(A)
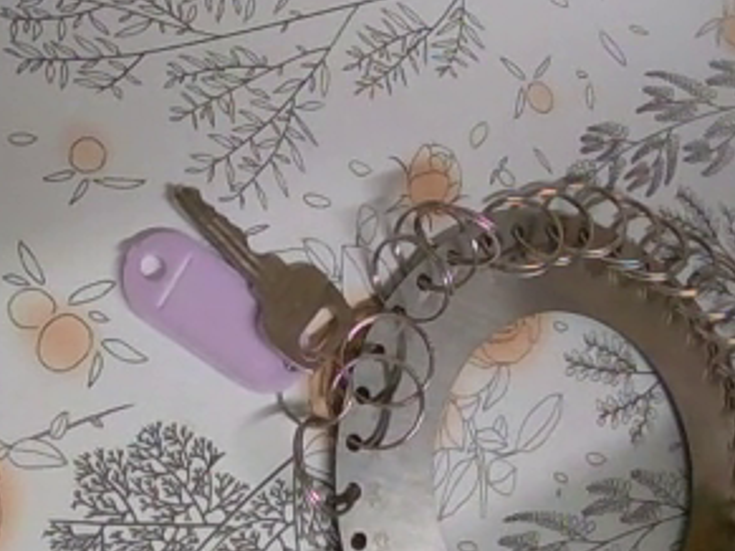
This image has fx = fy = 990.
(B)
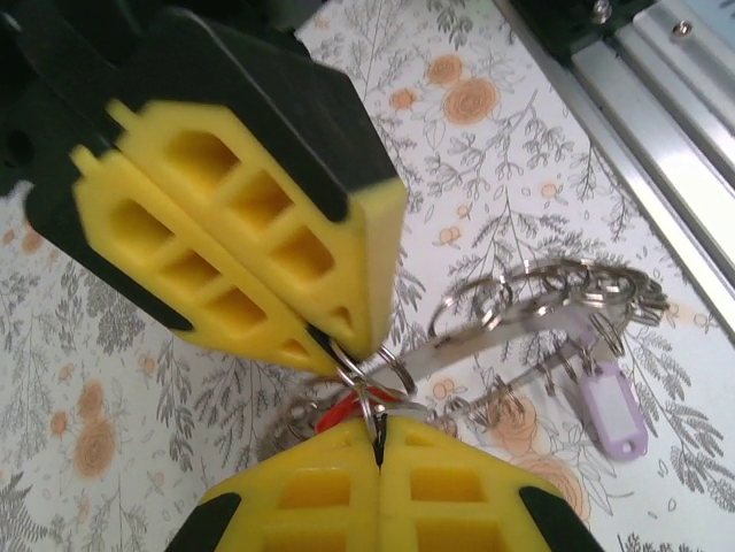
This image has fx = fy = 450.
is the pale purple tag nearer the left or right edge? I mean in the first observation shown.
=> left
